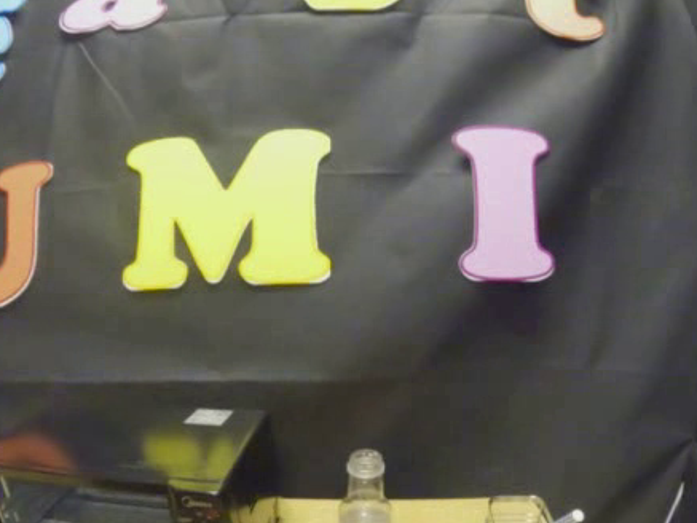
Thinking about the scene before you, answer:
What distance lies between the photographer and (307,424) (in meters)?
0.821

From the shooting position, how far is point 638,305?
791mm

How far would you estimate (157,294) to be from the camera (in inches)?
33.29

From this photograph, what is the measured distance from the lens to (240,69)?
0.876m

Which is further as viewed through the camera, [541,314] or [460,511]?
[541,314]

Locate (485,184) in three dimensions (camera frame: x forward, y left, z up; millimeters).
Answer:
(823, -221, 154)

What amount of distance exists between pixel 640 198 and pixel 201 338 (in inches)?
32.03

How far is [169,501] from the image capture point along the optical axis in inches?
15.64

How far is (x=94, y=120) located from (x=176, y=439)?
69.9cm

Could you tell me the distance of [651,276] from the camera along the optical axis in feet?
2.593

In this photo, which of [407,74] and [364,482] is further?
[407,74]

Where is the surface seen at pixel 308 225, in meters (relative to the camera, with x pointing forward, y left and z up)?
(0.853, 0.065, 0.069)

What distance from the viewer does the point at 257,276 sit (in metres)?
0.850

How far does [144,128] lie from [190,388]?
1.787 feet

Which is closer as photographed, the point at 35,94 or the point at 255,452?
the point at 255,452

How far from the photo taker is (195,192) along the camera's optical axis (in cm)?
86.3

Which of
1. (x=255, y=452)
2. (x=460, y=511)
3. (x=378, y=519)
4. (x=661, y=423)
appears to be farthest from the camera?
(x=661, y=423)

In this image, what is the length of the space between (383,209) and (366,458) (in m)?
0.486

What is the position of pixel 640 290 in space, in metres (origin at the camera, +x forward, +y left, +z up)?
(0.792, -0.504, -0.029)

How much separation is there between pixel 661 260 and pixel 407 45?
0.619m

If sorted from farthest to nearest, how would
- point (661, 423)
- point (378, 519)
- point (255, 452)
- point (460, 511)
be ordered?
point (661, 423) > point (460, 511) > point (255, 452) > point (378, 519)

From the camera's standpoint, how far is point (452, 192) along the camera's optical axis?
0.835 m

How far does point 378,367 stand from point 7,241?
0.768 meters
